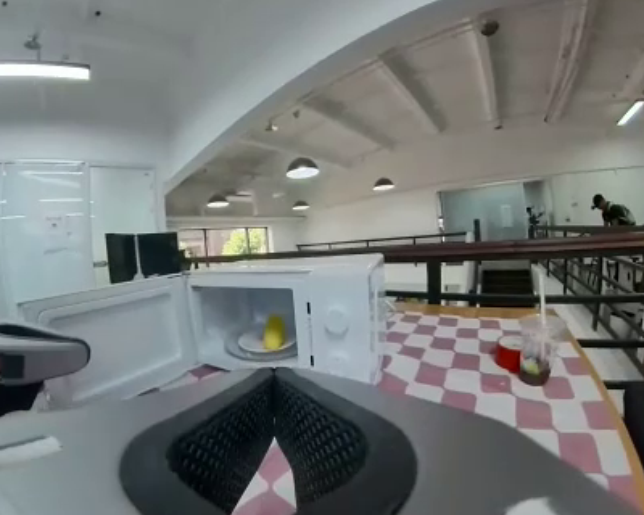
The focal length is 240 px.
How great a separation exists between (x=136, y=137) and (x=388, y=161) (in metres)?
5.351

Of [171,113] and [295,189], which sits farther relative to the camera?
[295,189]

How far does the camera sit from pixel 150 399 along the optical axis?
6.6 centimetres

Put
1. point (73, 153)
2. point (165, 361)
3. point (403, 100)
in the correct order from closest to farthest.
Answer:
point (165, 361) → point (73, 153) → point (403, 100)

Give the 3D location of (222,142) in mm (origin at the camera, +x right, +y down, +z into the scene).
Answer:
(-966, -1164, 2147)

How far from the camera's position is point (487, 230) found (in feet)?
16.480

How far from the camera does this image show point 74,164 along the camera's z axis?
1.971m

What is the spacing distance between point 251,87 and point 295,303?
77.98 inches

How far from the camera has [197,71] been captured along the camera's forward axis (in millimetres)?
2171

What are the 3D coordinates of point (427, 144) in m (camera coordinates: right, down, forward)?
(2.535, -2.595, 5.296)

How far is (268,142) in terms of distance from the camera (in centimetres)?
450.8

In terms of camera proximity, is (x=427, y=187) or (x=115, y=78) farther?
(x=427, y=187)

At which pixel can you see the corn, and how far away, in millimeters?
(272,333), 588 millimeters

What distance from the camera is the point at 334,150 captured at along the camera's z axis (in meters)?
5.515

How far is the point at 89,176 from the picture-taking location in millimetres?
2136

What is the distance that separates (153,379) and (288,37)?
2.122 m

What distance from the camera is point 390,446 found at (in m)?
0.059

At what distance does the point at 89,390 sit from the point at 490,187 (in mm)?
6408
